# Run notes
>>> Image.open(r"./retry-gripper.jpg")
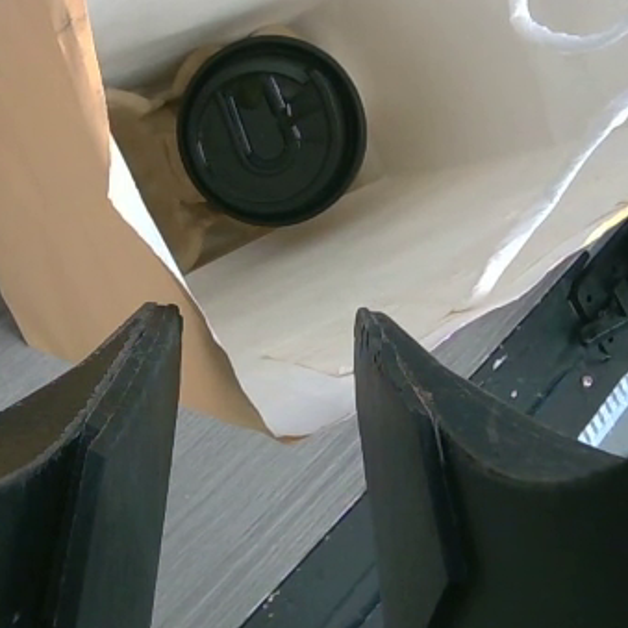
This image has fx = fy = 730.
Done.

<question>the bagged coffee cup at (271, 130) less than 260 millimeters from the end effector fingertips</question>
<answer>yes</answer>
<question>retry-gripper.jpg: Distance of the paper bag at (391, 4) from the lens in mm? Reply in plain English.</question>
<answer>From the lens, the paper bag at (391, 4) is about 348 millimeters away.</answer>
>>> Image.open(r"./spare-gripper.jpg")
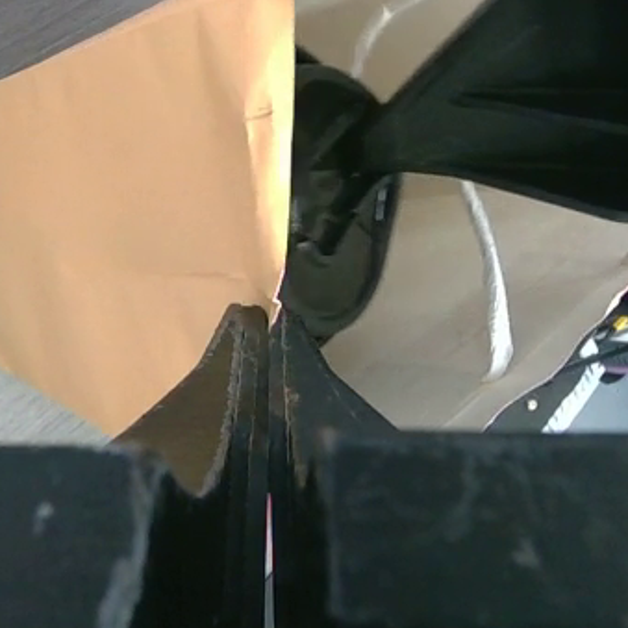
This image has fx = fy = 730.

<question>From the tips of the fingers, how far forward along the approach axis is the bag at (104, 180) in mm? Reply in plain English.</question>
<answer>Only counting the approach direction, the bag at (104, 180) is forward of the fingertip plane by 38 millimeters.</answer>
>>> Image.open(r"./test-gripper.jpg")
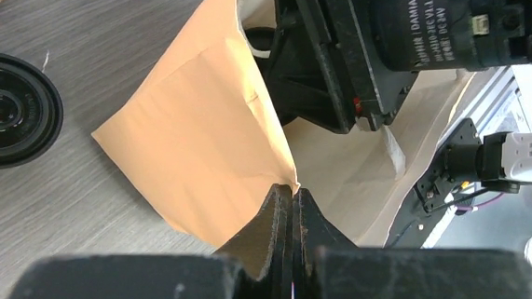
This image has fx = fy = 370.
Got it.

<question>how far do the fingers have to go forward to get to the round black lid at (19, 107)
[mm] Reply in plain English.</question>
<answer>Projected onto the approach axis, the distance from the fingertips to the round black lid at (19, 107) comes to 117 millimeters.</answer>
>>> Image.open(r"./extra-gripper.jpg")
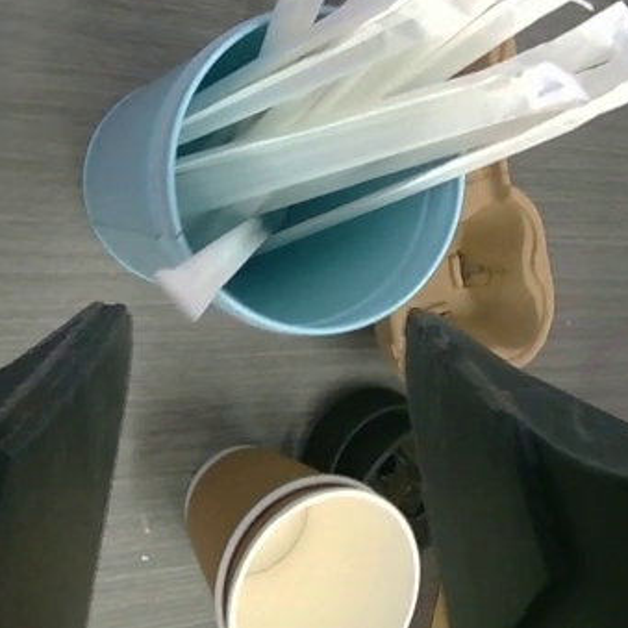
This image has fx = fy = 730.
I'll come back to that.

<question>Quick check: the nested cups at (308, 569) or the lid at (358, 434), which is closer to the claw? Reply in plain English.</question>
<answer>Looking at the nested cups at (308, 569) and the lid at (358, 434), the one closer to the robot's fingers is the nested cups.</answer>
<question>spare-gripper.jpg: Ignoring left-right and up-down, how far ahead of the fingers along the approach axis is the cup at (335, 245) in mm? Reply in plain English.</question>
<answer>Only counting the approach direction, the cup at (335, 245) is forward of the fingertip plane by 50 millimeters.</answer>
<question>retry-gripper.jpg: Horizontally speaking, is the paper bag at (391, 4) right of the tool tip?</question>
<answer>yes</answer>
